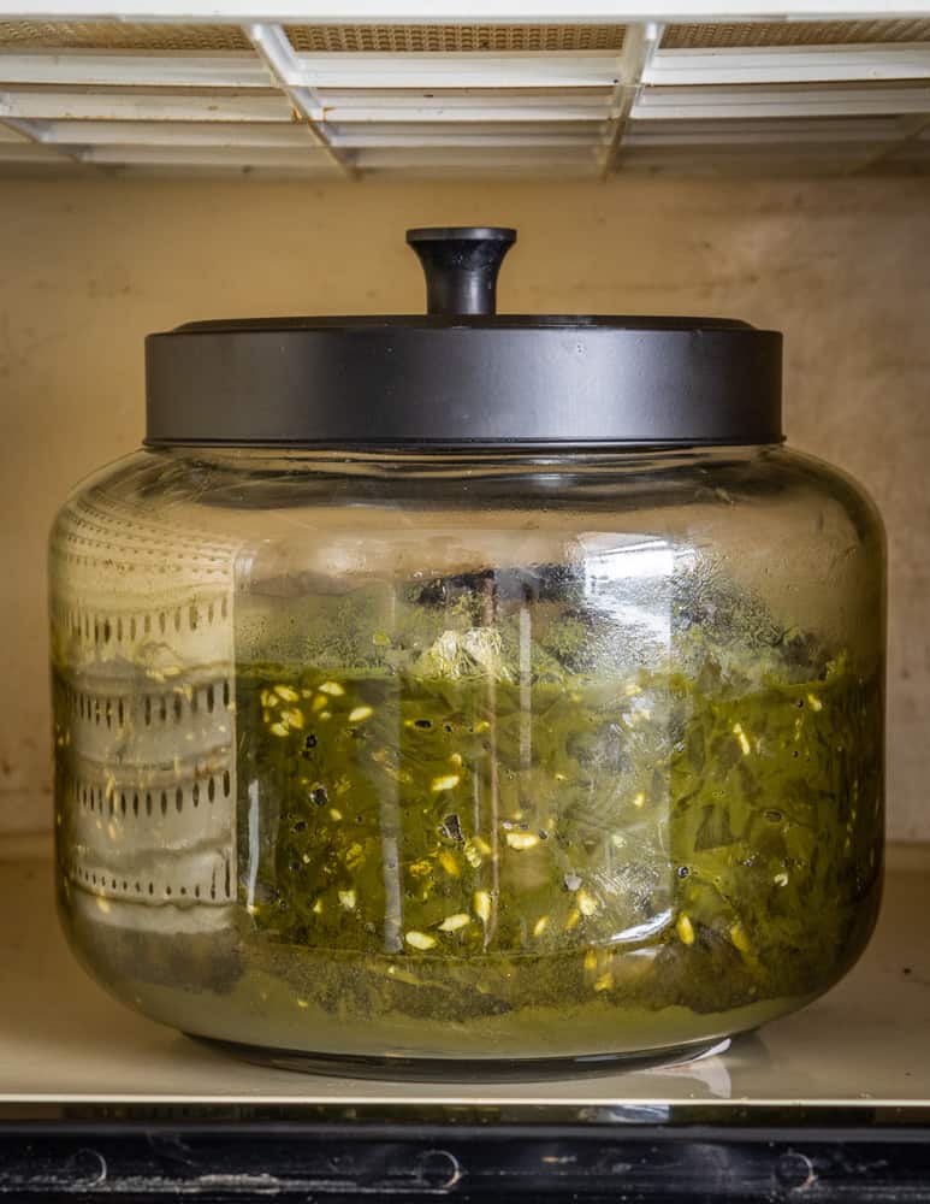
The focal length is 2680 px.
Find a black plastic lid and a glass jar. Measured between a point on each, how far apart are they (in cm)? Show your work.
Black plastic lid: at (463, 372), depth ~ 75.9 cm
Glass jar: at (466, 700), depth ~ 75.8 cm
Offset across the image ~ 9.3 cm
Depth offset = 75.9 - 75.8 = 0.1 cm
Distance = sqrt(offset across the image**2 + depth offset**2) = sqrt(9.3**2 + 0.1**2) = 9.3 cm
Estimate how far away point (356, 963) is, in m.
0.772
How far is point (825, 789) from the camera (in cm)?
80.4
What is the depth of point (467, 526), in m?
0.763
